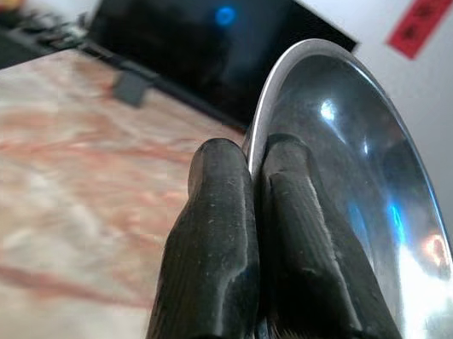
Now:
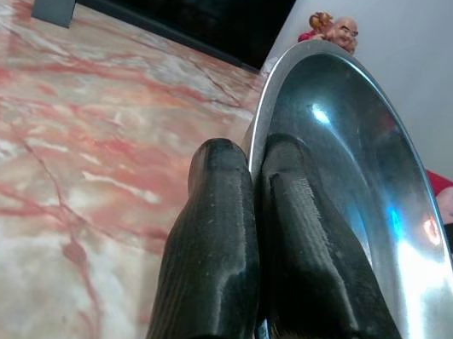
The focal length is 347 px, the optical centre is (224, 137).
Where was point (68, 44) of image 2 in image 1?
[143, 127]
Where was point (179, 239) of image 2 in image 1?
on the gripper
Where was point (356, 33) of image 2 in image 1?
hidden
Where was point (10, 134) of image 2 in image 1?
[118, 221]
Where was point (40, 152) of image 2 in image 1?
[143, 242]
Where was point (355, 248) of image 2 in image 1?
on the gripper
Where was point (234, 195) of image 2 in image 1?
on the gripper
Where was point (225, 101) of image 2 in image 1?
hidden
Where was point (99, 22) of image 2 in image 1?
[161, 103]
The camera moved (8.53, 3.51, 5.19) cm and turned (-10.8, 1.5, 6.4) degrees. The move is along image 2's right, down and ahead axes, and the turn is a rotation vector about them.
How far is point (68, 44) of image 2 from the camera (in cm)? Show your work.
In image 1: (143, 127)
Lens distortion: small
Corrected for the turn = (143, 127) rotated by (10.8, -1.5, -6.4) degrees = (127, 70)
Parallax in x = 127 − 68 = 59 px
Pixels from centre = 127 − 224 = -97 px
Depth = (focal length × move right − pixels from centre × move ahead) ÷ parallax = (347 × 8.53 − (-97) × 5.19) ÷ 59 = (2959.91 − (-503.43)) ÷ 59 = 3463.34 ÷ 59 = 58.7 cm
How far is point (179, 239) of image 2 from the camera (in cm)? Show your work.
In image 1: it moves with the camera, so can't triangulate
Depth ≈ 6.3 cm
